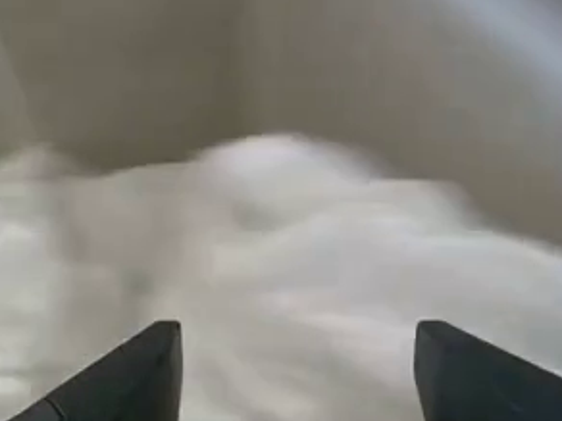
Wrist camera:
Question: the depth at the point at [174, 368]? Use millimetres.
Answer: 92mm

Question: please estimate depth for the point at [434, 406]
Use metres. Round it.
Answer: 0.10m

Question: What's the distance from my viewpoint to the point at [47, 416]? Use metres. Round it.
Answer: 0.07m

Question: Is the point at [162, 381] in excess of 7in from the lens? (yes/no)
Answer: no

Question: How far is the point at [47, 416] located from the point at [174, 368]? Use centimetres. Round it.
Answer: 3cm

